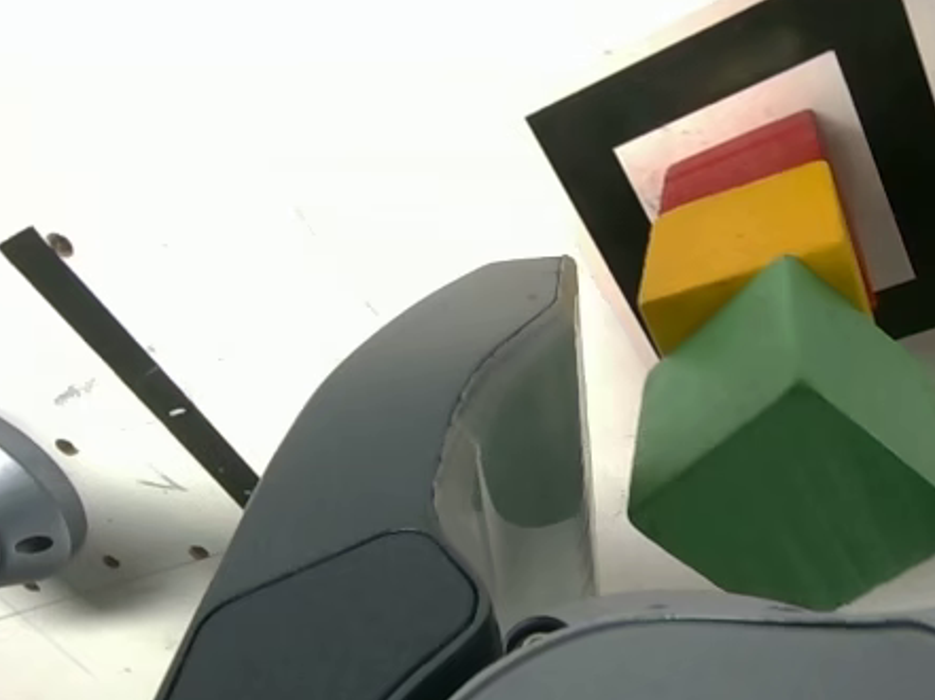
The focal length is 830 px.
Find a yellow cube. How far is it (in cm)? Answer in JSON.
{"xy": [724, 236], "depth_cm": 16.6}
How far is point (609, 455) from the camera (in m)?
0.289
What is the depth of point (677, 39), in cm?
20.8
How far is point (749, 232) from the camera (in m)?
0.163
